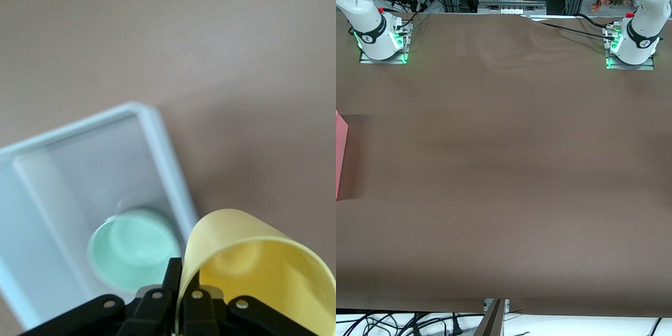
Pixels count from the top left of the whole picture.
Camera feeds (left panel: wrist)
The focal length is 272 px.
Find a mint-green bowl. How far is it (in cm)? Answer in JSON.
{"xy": [130, 248], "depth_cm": 40.0}
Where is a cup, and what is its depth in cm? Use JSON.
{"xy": [268, 269], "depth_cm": 19.7}
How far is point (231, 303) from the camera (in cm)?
11.0
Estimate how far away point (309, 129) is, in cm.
35.1
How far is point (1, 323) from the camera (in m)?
0.469
